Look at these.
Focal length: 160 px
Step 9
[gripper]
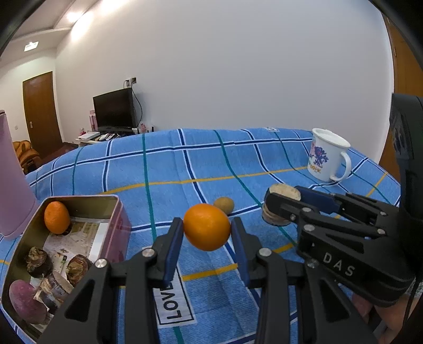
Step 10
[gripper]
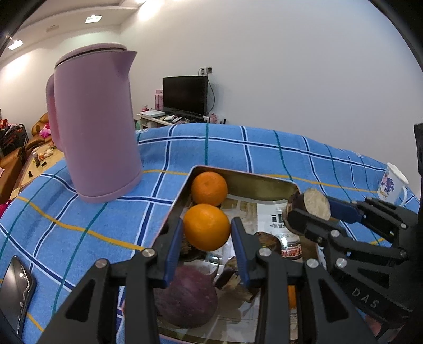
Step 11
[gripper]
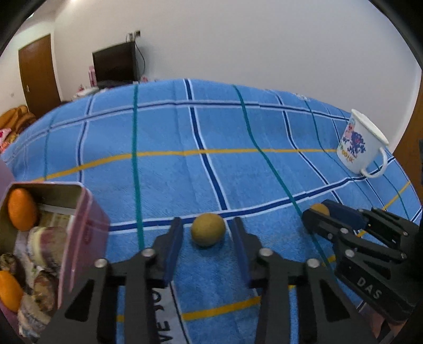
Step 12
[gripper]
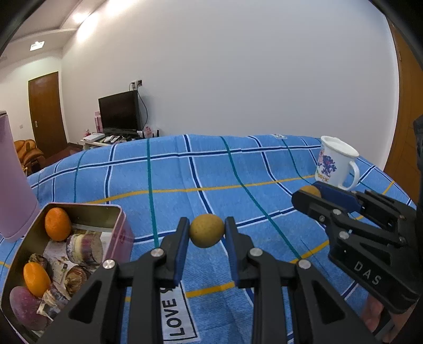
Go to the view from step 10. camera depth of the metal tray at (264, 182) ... 0.215 m
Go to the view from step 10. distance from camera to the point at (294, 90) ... 1.039 m
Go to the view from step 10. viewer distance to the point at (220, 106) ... 1.595 m
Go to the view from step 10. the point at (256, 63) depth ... 1.126 m
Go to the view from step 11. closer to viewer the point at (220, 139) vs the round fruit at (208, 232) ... the round fruit at (208, 232)
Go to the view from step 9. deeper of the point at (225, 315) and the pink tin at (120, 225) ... the pink tin at (120, 225)
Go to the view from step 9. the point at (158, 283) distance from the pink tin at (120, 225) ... 0.119 m
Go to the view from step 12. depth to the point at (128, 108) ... 1.447 m
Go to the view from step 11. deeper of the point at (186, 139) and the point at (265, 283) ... the point at (186, 139)
